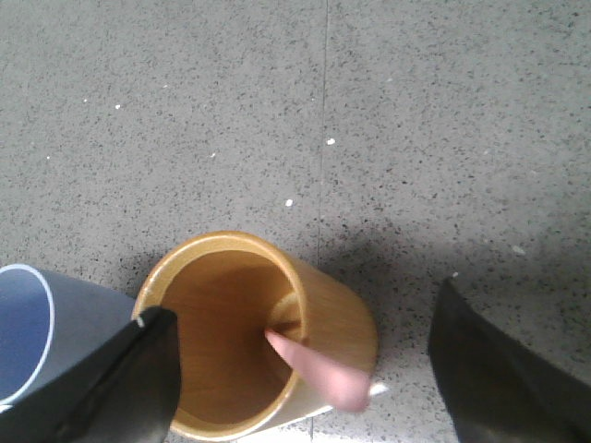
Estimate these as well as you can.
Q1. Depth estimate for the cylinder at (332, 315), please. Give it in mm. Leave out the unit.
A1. 197

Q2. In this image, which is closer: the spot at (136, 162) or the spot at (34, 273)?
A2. spot at (34, 273)

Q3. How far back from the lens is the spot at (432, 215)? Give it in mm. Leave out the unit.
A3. 295

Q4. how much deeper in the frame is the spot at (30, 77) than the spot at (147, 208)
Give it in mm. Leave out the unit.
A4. 116

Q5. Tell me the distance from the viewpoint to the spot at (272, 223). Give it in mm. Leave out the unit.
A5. 336

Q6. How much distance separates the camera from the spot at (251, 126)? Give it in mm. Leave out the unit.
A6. 370

